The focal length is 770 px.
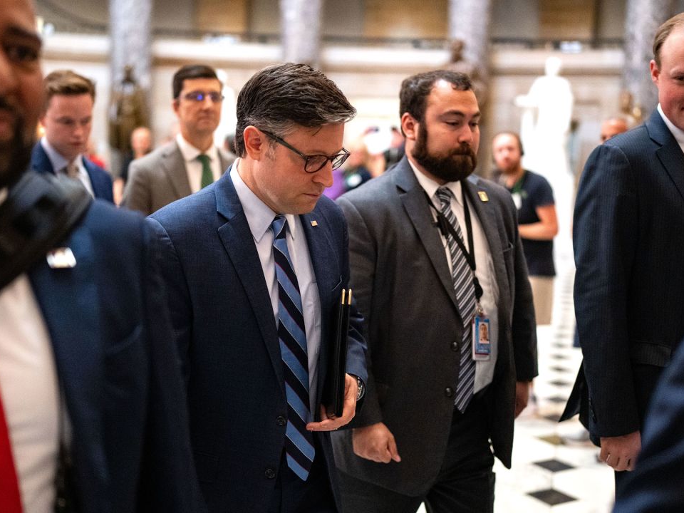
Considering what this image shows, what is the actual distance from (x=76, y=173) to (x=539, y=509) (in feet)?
10.4

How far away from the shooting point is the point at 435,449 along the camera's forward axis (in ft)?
8.92

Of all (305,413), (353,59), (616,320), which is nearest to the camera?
(305,413)

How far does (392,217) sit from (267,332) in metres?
0.95

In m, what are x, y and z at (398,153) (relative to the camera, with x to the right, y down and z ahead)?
(0.79, -1.44, 10.71)

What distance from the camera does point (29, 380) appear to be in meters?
1.15

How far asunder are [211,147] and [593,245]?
264 cm

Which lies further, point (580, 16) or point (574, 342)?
point (580, 16)

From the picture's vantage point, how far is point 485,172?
894 inches

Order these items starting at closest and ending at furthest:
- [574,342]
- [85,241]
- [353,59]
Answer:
[85,241] < [574,342] < [353,59]

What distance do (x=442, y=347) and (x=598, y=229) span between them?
679 millimetres

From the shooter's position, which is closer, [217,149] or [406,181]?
[406,181]

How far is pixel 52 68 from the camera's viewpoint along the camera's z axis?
880 inches

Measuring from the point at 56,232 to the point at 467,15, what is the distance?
21594mm

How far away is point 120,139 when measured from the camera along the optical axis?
67.1ft

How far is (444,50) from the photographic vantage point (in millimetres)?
23412

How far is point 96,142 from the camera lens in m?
23.2

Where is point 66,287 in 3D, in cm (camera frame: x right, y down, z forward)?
(-43, 5, 120)

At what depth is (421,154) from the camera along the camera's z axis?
2939 millimetres

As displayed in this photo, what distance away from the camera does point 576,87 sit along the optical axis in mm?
22516

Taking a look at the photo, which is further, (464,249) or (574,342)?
(574,342)

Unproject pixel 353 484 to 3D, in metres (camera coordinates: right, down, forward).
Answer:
(0.04, 0.84, 2.84)

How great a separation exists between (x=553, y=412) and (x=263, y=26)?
23005mm
